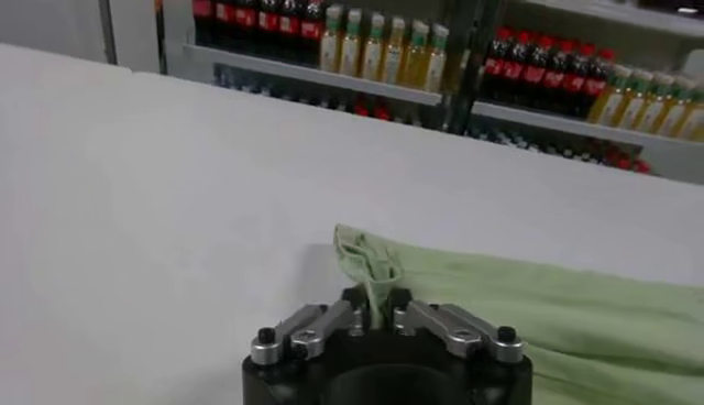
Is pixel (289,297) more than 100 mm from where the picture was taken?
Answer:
Yes
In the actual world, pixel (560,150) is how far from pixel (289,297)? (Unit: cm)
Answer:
~152 cm
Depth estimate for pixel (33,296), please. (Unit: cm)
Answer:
Maybe 20 cm.
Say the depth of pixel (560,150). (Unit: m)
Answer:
That's 1.45 m.
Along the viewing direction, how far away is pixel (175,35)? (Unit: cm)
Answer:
122 cm from the camera.
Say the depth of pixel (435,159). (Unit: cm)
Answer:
That's 48 cm.
